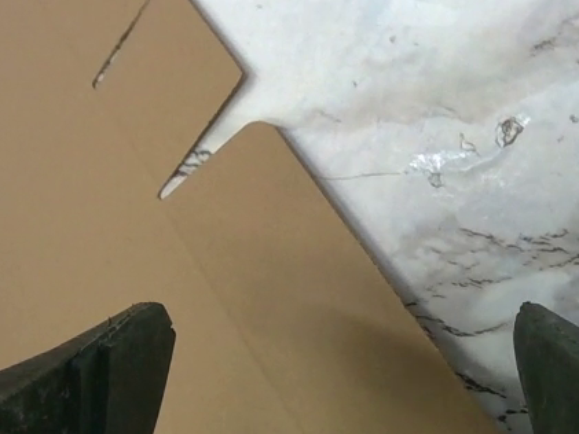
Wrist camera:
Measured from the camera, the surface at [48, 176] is eleven inches away.
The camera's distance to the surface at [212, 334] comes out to nine inches.
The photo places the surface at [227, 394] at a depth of nine inches.
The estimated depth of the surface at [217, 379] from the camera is nine inches.
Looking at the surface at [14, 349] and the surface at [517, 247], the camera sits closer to the surface at [517, 247].
